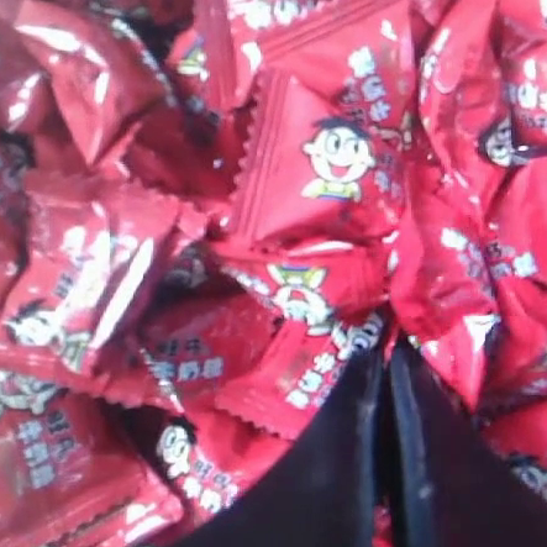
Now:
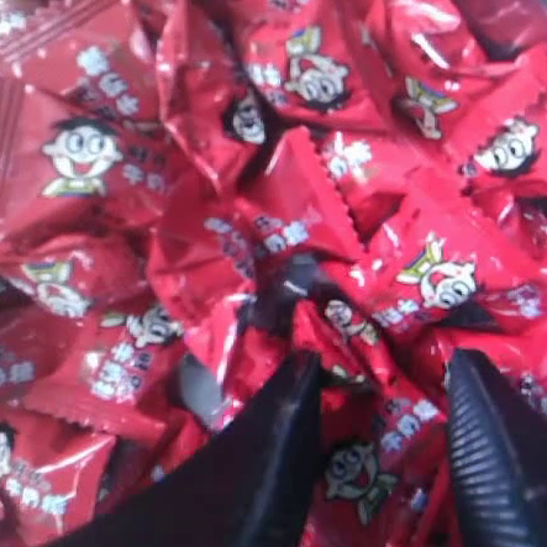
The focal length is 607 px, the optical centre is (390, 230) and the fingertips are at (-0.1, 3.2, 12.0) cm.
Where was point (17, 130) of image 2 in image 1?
[282, 124]
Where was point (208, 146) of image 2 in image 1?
[466, 165]
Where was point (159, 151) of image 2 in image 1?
[399, 160]
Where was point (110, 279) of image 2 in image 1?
[357, 290]
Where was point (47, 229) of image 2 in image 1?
[300, 230]
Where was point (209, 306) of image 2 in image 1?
[450, 330]
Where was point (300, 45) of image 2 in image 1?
out of view
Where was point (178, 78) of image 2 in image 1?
[455, 92]
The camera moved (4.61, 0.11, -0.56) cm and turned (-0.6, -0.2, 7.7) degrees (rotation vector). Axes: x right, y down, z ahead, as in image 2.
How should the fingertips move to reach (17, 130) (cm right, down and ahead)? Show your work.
Match in image 1: (282, 124)
Lens distortion: small
Corrected for the turn = (282, 124) rotated by (0.6, 0.2, -7.7) degrees = (270, 133)
Shift in x = 270 - 17 = 253 px
Pixels from centre = 270 - 390 = -120 px
Depth = (focal length · move right - pixels from centre · move ahead) / shift = (607 · 4.61 - (-120) · (-0.56)) / 253 = (2798.27 - 67.2) / 253 = 2731.07 / 253 = 10.8 cm
Right of the camera = (x - centre x) · depth / focal length = (17 - 390) · 10.8 / 607 = -6.6 cm
Down from the camera = (y - centre y) · depth / focal length = (130 - 230) · 10.8 / 607 = -1.8 cm
From the fingertips = (right, down, depth) - fingertips = (-6.6, -1.8, 10.8) - (-0.1, 3.2, 12.0) = (-6.5, -5.0, -1.2) cm
If I closed now, would that point be between the fingertips? no
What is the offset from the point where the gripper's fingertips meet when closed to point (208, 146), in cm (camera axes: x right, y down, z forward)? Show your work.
Match in image 1: (466, 165)
Lens distortion: small
Corrected for the turn = (466, 165) rotated by (0.6, 0.2, -7.7) degrees = (458, 149)
Shift in x = 458 - 208 = 250 px
Pixels from centre = 458 - 390 = 68 px
Depth = (focal length · move right - pixels from centre · move ahead) / shift = (607 · 4.61 - 68 · (-0.56)) / 250 = (2798.27 - (-38.08)) / 250 = 2836.35 / 250 = 11.3 cm
Right of the camera = (x - centre x) · depth / focal length = (208 - 390) · 11.3 / 607 = -3.4 cm
Down from the camera = (y - centre y) · depth / focal length = (146 - 230) · 11.3 / 607 = -1.6 cm
From the fingertips = (right, down, depth) - fingertips = (-3.4, -1.6, 11.3) - (-0.1, 3.2, 12.0) = (-3.3, -4.8, -0.7) cm
If I closed now, would that point be between the fingertips? no
